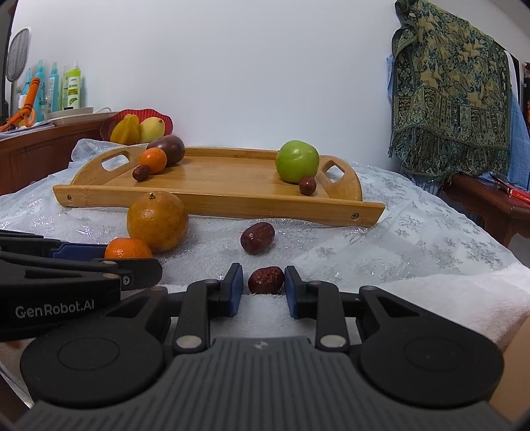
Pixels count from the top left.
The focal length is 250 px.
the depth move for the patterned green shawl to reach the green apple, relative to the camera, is closer
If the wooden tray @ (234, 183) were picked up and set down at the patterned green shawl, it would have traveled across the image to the right.
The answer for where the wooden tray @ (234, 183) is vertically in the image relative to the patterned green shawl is down.
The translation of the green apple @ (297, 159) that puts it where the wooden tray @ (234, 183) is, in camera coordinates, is 8.1 centimetres left, 2.9 centimetres down and 1.2 centimetres forward.
